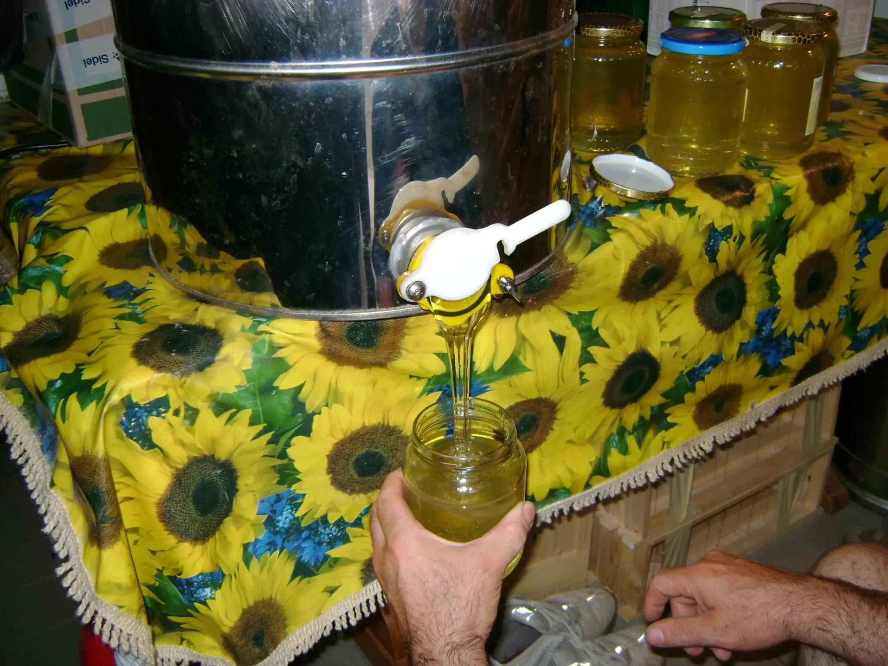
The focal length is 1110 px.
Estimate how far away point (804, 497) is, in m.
1.63
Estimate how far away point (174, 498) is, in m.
0.87
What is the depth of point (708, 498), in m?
1.41
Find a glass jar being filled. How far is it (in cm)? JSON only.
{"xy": [464, 471], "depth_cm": 84.2}
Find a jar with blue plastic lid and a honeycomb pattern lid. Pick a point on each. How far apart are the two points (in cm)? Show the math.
Jar with blue plastic lid: pixel (696, 102), depth ≈ 108.6 cm
Honeycomb pattern lid: pixel (782, 31), depth ≈ 107.0 cm
Offset across the image ≈ 10.3 cm
Depth offset = 108.6 - 107.0 = 1.6 cm
Total distance = √(offset across the image² + depth offset²) = √(10.3² + 1.6²) = 10.4 cm
